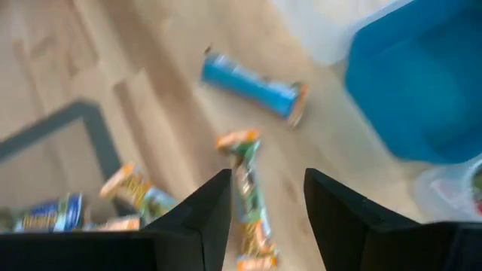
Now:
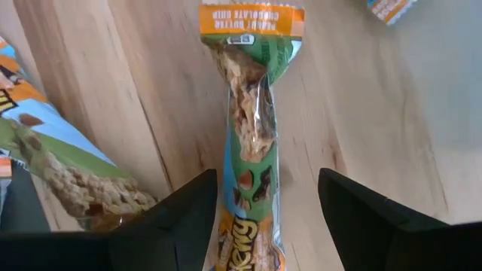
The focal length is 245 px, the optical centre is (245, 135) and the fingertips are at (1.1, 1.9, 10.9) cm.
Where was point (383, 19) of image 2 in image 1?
[291, 124]
